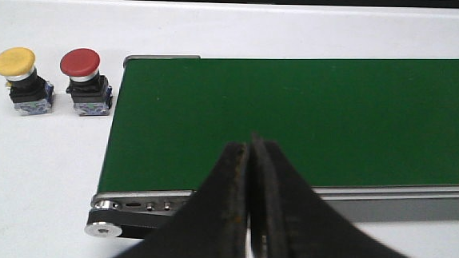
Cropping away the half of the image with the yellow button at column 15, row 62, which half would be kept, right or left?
right

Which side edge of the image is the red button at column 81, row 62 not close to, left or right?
right

